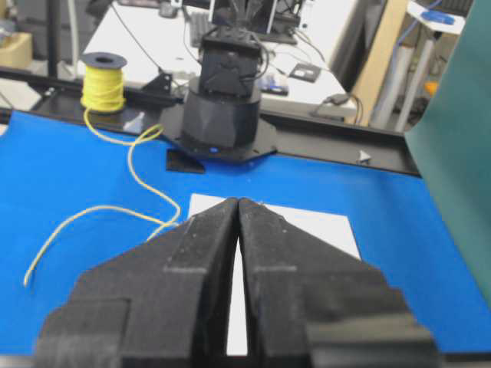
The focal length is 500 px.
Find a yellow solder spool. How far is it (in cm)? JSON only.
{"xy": [103, 80], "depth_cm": 81.6}
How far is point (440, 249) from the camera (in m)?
0.624
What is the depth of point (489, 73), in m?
0.574
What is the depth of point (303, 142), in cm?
86.2
